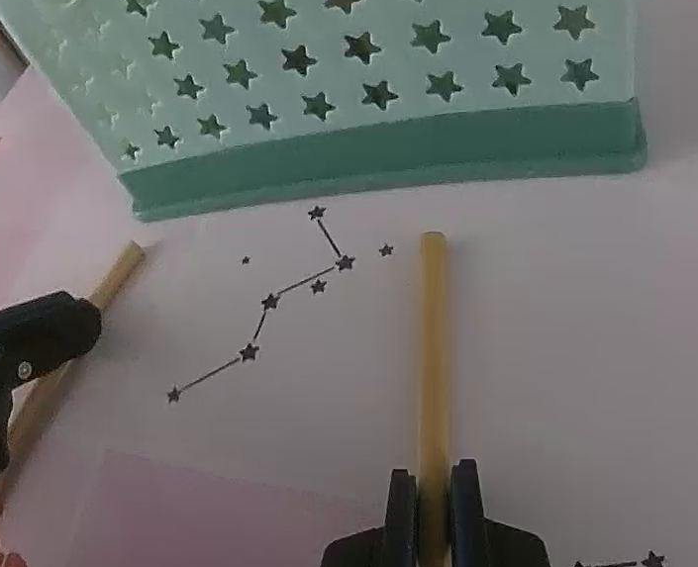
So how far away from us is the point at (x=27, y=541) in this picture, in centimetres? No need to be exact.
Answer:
Close to 17 centimetres.
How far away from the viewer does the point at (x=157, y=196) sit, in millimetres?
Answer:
Close to 215 millimetres.
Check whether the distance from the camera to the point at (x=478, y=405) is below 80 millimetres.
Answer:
No
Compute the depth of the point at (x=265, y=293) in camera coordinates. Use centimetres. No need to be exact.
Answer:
Somewhere near 20 centimetres.
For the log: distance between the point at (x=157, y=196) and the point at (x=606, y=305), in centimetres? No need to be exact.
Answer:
About 16 centimetres, straight-line.
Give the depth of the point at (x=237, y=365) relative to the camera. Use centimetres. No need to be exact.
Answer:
Depth: 18 centimetres.
